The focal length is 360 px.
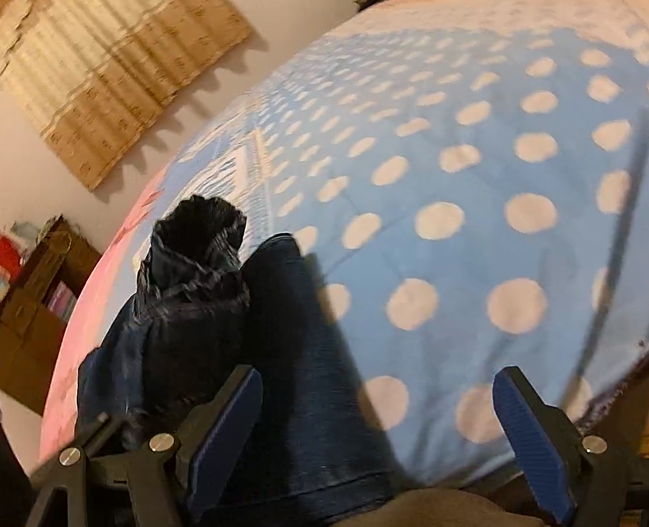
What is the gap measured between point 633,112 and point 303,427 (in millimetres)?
296

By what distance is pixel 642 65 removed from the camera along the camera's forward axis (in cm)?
17.0

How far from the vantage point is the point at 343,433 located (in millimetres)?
162

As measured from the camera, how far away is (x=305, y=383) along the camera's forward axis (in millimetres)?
187

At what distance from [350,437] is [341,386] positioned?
3.0cm

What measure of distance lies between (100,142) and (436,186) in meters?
2.494

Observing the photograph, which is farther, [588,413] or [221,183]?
[221,183]

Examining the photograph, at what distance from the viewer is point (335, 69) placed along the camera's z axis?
66.9 centimetres

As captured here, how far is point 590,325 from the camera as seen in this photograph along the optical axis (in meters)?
0.127

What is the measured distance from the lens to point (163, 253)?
195mm

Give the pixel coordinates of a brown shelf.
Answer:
[37,294]

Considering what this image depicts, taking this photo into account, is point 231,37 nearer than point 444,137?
No

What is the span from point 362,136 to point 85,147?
7.947 feet

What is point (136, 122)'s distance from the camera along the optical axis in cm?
196.7

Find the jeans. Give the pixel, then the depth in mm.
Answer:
[279, 351], 209 mm

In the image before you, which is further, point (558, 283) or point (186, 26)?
point (186, 26)

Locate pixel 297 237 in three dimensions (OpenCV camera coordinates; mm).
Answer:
(-23, -22, 300)

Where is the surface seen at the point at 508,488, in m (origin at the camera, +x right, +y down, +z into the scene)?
(0.085, 0.110, 0.127)

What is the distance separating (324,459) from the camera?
155 millimetres

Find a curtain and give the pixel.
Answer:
[101, 40]

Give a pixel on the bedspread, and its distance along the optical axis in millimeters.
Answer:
(516, 224), 177 millimeters
